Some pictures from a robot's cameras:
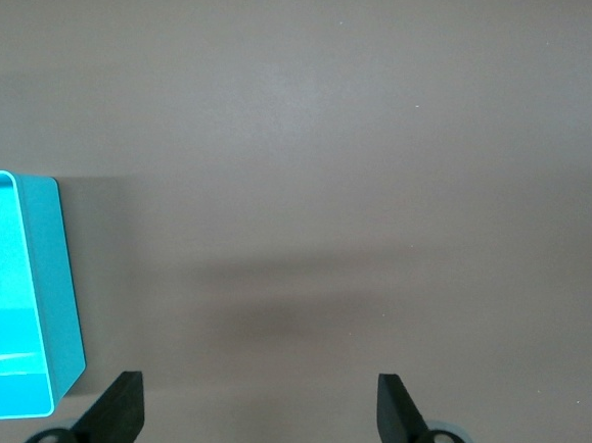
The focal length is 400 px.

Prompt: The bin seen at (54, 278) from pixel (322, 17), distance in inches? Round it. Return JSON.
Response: {"result_in": 20}

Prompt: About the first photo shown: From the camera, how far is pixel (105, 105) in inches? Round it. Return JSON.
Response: {"result_in": 22}

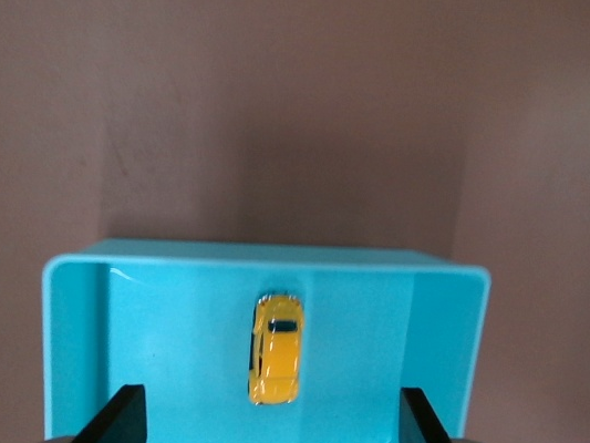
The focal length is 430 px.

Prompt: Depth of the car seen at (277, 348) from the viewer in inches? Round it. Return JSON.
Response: {"result_in": 14}

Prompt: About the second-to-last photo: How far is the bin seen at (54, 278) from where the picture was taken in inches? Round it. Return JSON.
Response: {"result_in": 21}

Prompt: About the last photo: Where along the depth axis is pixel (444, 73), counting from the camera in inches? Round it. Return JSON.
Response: {"result_in": 16}

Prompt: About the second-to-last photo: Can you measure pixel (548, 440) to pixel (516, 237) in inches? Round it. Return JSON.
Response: {"result_in": 14}

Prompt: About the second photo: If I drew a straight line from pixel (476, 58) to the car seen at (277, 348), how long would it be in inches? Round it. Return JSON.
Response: {"result_in": 13}

